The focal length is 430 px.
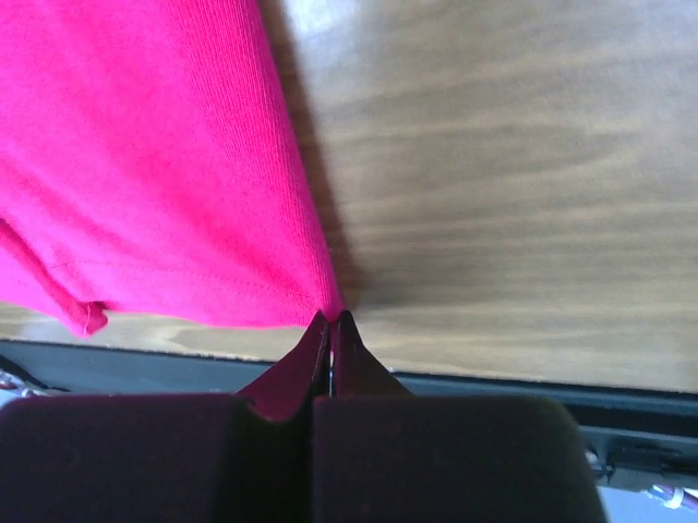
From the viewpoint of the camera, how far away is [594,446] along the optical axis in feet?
0.62

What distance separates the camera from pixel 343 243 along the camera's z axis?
12.3 centimetres

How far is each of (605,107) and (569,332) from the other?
0.08m

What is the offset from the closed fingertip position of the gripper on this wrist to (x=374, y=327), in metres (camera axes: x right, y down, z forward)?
(0.014, 0.004, 0.010)

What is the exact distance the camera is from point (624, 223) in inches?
3.70

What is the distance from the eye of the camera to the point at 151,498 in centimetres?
2.9

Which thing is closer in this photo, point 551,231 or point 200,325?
point 551,231

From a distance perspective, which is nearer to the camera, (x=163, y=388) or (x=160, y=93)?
(x=160, y=93)

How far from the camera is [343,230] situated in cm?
11.8

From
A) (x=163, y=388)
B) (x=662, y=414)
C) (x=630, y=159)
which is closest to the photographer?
(x=630, y=159)

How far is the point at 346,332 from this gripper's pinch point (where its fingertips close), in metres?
0.03

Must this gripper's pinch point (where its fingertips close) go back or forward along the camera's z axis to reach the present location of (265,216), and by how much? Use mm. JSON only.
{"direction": "back", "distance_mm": 34}

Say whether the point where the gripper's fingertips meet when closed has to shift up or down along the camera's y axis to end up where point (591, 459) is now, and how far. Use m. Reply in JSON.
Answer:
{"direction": "down", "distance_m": 0.072}

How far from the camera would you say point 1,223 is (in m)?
0.15

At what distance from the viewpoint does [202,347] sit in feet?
0.72

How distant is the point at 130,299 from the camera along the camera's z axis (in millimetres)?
172

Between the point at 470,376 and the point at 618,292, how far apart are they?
77mm

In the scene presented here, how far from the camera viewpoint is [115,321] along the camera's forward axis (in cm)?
22.0

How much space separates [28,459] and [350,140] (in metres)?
0.08

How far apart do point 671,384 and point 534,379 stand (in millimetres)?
43

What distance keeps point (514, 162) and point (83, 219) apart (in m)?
0.13

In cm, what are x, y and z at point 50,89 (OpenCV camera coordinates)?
(-7.1, -4.1, 9.9)

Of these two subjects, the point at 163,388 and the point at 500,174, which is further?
the point at 163,388

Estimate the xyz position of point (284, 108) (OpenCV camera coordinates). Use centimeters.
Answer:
(-1.4, -3.2, 8.9)

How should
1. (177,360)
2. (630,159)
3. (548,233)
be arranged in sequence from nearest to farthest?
(630,159)
(548,233)
(177,360)

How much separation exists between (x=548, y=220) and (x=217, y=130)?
7.8 cm

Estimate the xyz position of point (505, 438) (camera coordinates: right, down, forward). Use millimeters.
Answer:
(11, 13, 31)
